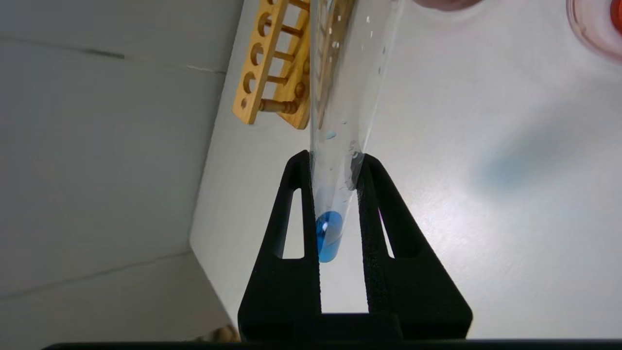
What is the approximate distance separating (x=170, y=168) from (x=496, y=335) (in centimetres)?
54.6

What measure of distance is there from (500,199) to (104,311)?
2.483 ft

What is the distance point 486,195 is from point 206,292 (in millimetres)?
798

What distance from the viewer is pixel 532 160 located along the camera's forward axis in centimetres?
22.7

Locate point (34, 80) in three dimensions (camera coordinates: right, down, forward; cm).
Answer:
(-34.7, -11.7, 39.4)

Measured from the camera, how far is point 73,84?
1.386ft

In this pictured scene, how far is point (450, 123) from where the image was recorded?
26.9 cm

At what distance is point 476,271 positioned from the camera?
0.259 m

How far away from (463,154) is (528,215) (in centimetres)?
6.5

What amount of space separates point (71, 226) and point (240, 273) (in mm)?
291

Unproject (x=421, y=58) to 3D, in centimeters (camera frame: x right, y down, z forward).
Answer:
(10.3, -10.5, 28.5)

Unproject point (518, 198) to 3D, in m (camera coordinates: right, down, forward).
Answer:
(0.159, 0.019, 0.235)

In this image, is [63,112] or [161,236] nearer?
[63,112]

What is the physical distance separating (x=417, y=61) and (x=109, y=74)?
41.6 centimetres

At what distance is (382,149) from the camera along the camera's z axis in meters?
0.321

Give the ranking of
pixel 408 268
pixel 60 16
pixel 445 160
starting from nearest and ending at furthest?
pixel 408 268 → pixel 445 160 → pixel 60 16

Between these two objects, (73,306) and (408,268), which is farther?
(73,306)

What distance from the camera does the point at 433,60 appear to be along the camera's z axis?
277 mm

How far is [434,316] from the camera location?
66 millimetres

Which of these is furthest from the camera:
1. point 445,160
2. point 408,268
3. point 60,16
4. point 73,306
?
point 73,306

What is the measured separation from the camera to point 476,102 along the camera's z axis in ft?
0.828

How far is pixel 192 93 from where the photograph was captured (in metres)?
0.534

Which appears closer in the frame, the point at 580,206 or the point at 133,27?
the point at 580,206
